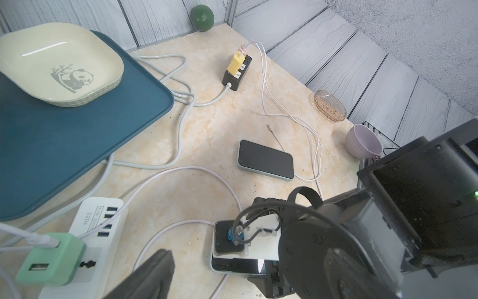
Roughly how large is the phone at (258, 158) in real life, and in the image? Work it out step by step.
Real span ≈ 14.3 cm
Edge pixels: (238, 153), (293, 167)
Span in pixels = sqrt((293 - 238)^2 + (167 - 153)^2) = 57 px
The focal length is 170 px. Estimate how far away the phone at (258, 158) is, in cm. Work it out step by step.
Distance from the camera = focal length * real span / span in pixels = 170 * 14.3 / 57 = 42.6 cm
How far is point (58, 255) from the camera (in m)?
0.159
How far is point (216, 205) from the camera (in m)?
0.312
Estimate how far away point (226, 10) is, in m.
0.641
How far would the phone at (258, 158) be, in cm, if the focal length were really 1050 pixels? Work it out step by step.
Distance from the camera = focal length * real span / span in pixels = 1050 * 14.3 / 57 = 263.4 cm
